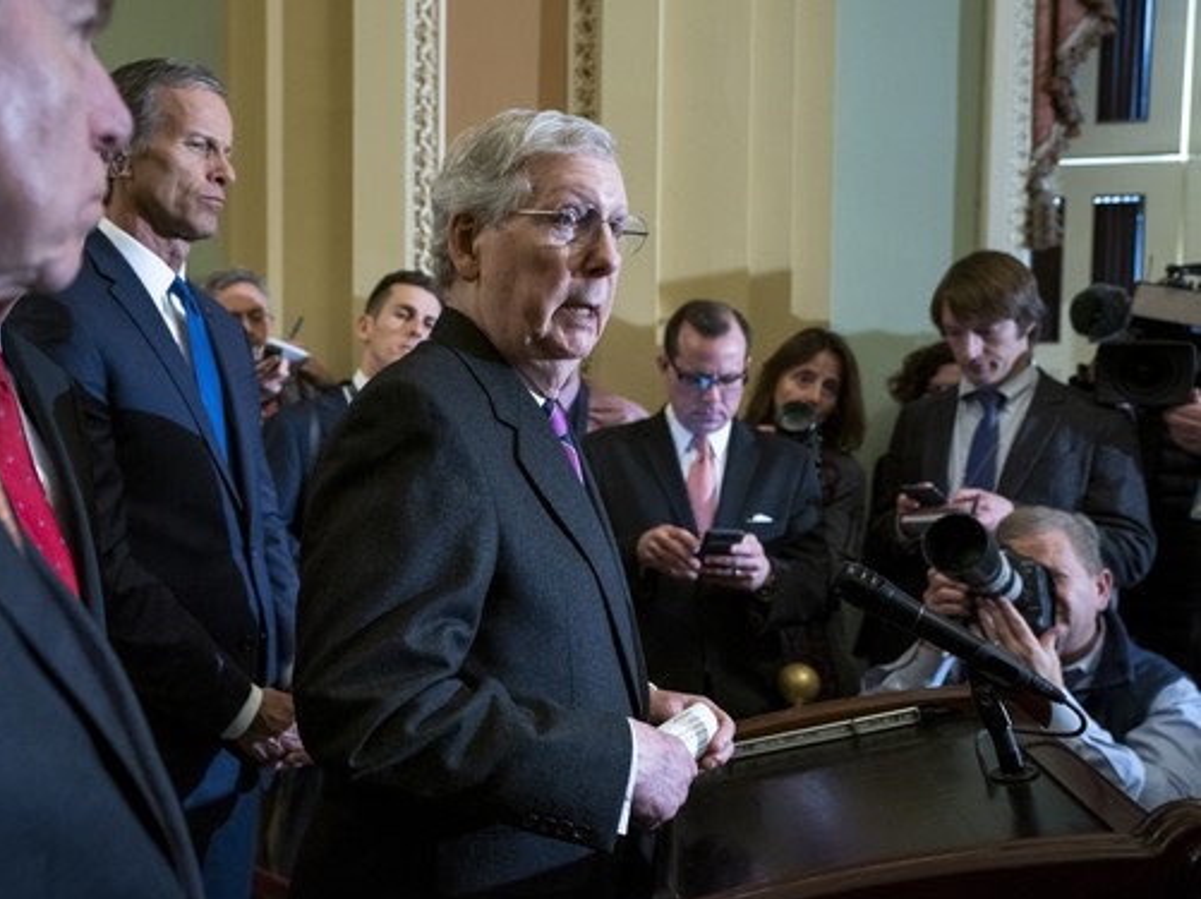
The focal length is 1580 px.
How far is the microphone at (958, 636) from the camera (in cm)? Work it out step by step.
Edges: (839, 572), (1059, 702)
Actual size across the line of sight ≈ 27.4 cm
Size in the image = √((1059 − 839)² + (702 − 572)²) = 256 px
Depth = focal length × actual size ÷ size in the image = 1580 × 27.4 ÷ 256 = 169.1 cm
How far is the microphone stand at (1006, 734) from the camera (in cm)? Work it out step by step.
Edges: (984, 676), (1007, 782)
Actual size across the line of sight ≈ 11.4 cm
Size in the image = √((1007 − 984)² + (782 − 676)²) = 108 px
Depth = focal length × actual size ÷ size in the image = 1580 × 11.4 ÷ 108 = 166.8 cm
